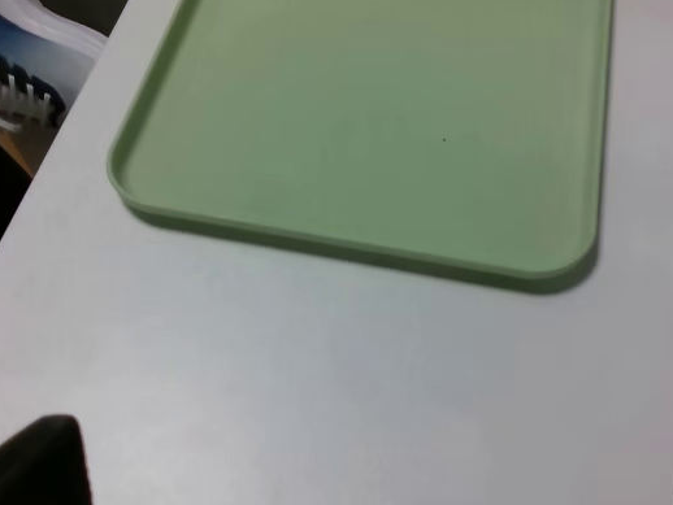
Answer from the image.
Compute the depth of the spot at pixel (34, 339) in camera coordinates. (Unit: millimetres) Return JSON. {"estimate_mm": 378}
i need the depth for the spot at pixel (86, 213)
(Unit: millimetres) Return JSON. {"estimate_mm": 417}
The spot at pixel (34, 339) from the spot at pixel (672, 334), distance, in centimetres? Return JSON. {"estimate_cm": 30.3}
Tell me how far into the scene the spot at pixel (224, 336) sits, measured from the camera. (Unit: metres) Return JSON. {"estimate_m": 0.377}
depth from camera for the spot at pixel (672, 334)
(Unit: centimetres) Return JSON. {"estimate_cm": 37.7}
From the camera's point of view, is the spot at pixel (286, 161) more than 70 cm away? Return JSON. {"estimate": false}
